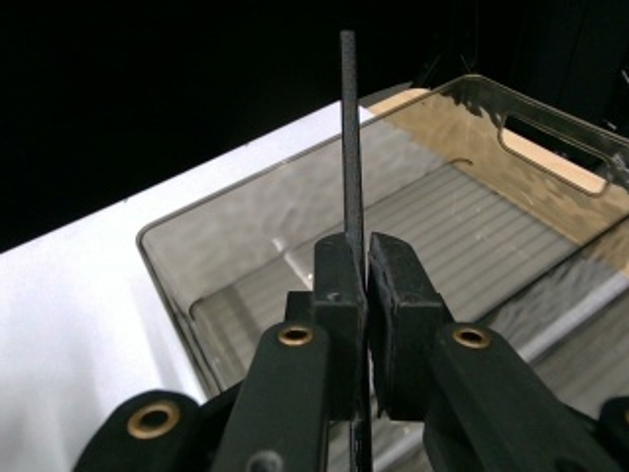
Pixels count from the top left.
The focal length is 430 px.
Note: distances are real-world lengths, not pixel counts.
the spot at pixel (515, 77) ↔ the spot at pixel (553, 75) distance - 0.103 metres
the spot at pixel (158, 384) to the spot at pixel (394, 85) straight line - 1.068 metres
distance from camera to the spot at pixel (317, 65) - 0.959 metres
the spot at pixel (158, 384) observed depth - 0.261 metres
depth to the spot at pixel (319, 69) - 0.968 metres
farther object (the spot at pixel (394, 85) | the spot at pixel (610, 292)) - the spot at pixel (394, 85)
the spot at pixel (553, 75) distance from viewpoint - 1.092 metres
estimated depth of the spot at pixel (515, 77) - 1.174 metres
